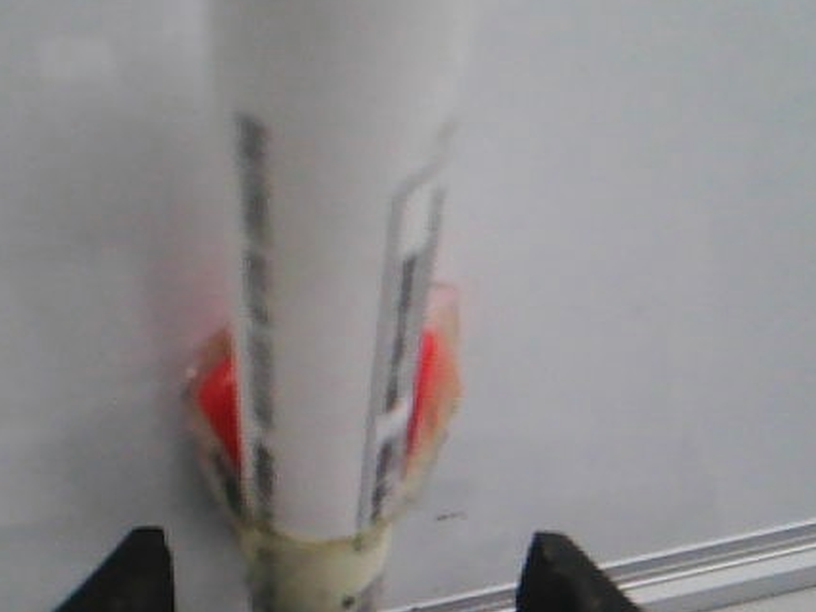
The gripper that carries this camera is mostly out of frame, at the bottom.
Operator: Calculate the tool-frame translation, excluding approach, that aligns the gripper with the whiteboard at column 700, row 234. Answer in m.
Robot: right: 0.041 meters and up: 0.044 meters
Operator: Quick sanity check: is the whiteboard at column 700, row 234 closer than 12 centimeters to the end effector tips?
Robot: yep
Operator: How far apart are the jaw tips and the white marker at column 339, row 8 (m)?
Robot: 0.084 meters
